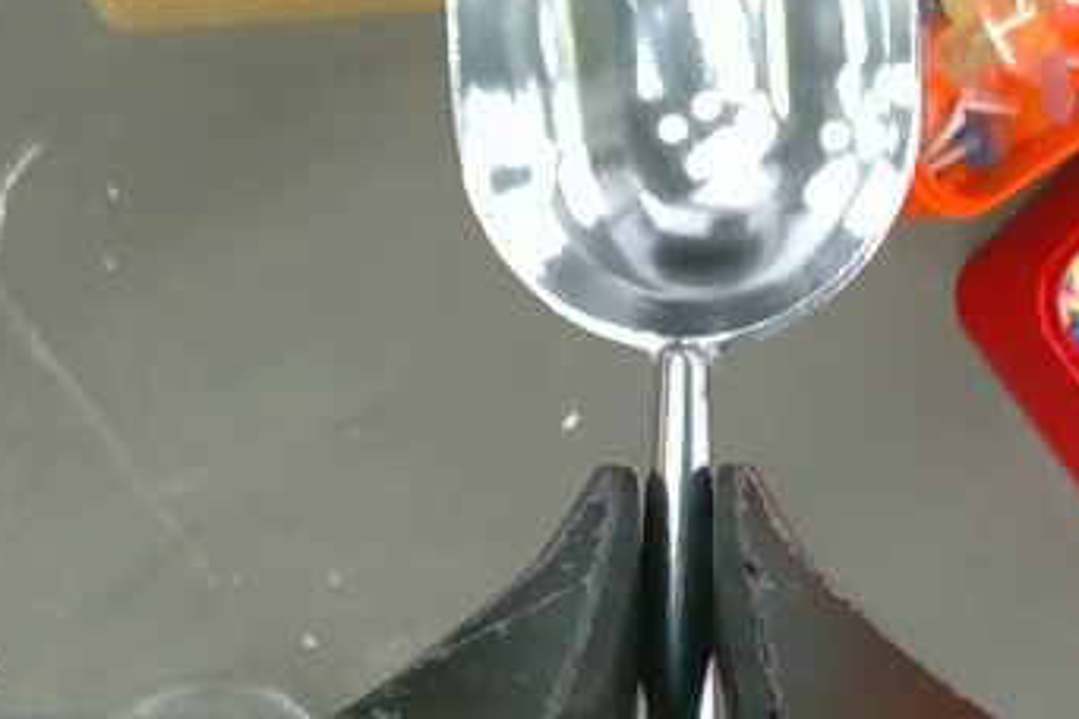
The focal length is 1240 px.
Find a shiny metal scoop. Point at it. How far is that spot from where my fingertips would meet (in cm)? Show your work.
Where the fingertips would meet: pixel (681, 494), depth ≈ 14.9 cm
Shiny metal scoop: pixel (683, 55), depth ≈ 15.5 cm
Forward = object depth − fingertip depth = 15.5 − 14.9 = 0.6 cm
Right of the fingertips ≈ 0.0 cm
Down from the fingertips ≈ -5.4 cm
Distance = √(forward² + right² + down²) = √(0.6² + 0.0² + (-5.4)²) = 5.4 cm
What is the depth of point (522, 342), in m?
0.408
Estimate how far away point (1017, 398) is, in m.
0.472
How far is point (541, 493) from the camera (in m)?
0.411
